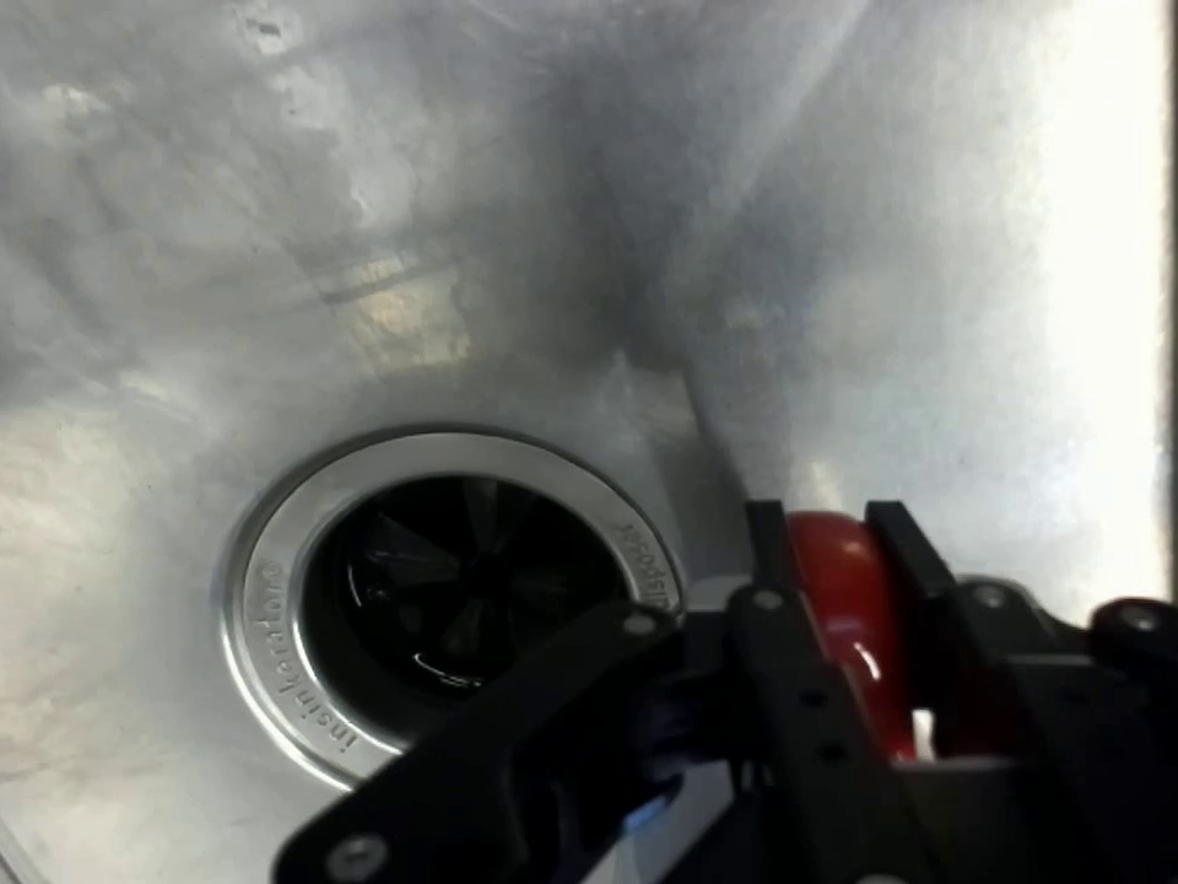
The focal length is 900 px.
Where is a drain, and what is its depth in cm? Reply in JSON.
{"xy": [447, 542], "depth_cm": 25.4}
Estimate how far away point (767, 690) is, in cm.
9.8
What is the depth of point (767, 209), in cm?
19.3
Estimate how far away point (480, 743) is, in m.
0.096
